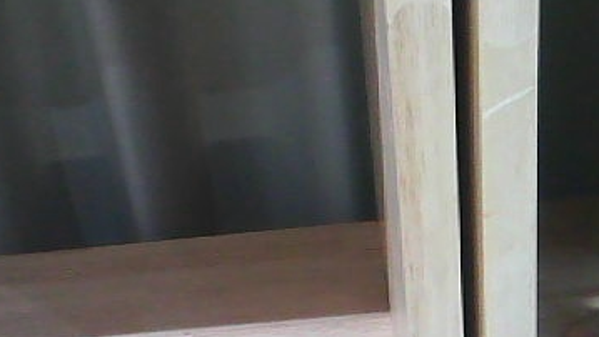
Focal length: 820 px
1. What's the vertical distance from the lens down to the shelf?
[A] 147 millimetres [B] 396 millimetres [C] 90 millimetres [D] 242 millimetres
D
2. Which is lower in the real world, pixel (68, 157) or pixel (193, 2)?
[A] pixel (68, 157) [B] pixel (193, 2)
A
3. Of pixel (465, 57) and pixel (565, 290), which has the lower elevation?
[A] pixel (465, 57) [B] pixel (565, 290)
B
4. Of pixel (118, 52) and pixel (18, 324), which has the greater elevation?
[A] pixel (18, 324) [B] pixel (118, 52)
B
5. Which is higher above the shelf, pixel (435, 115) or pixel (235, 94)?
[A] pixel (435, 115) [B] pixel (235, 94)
A
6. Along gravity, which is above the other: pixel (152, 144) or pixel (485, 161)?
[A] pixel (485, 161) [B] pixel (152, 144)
A
